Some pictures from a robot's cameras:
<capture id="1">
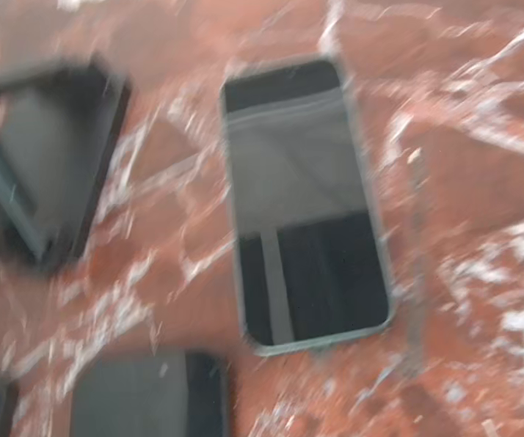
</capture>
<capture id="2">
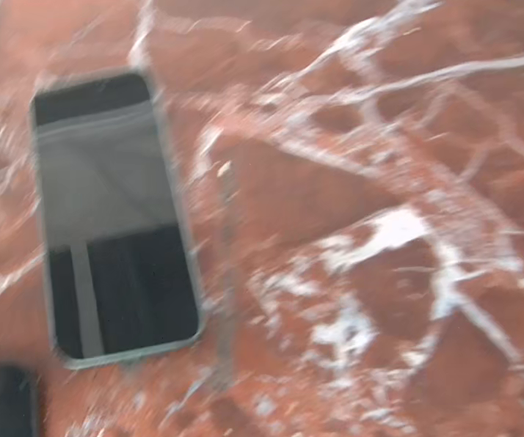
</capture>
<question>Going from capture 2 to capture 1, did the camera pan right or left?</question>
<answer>Left.</answer>
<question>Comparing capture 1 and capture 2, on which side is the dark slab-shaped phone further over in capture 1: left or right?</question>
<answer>Right.</answer>
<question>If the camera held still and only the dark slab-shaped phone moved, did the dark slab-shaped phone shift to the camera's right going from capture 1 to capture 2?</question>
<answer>No.</answer>
